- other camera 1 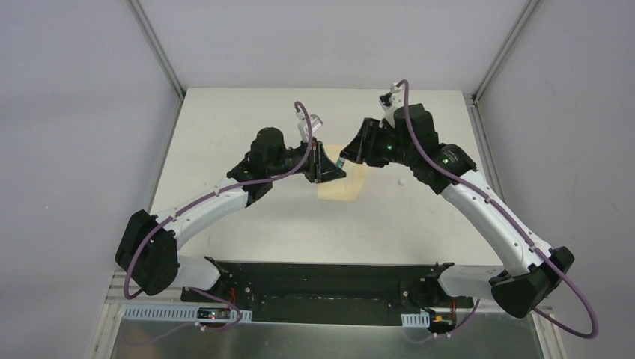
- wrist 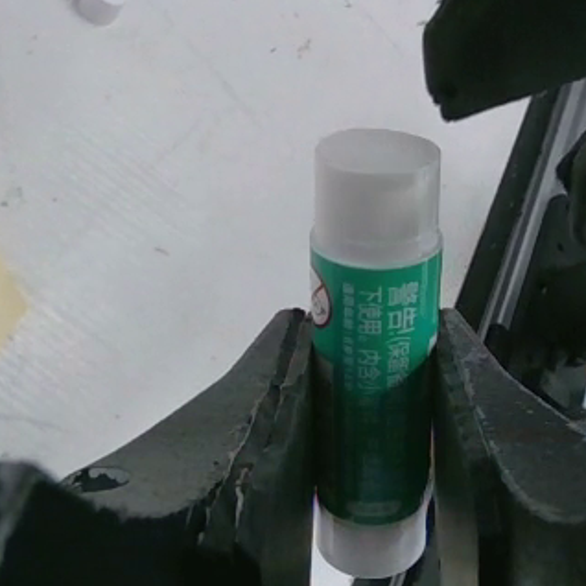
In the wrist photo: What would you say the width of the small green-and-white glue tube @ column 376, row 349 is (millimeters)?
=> Close to 17mm.
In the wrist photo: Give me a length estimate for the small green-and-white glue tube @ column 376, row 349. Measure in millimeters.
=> close to 73mm
